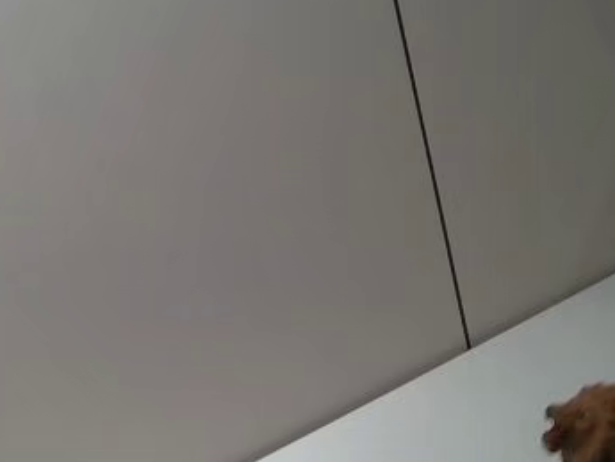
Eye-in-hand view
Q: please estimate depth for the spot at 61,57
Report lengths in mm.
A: 498
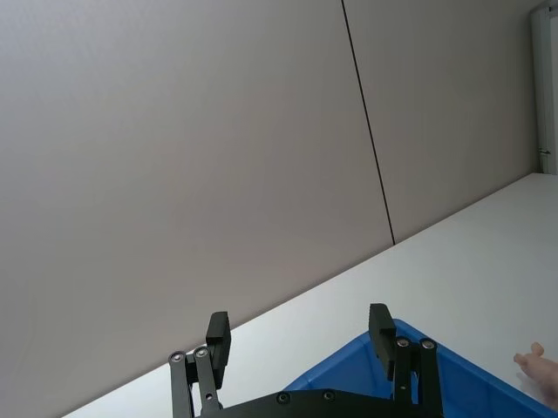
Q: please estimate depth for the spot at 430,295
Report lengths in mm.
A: 516
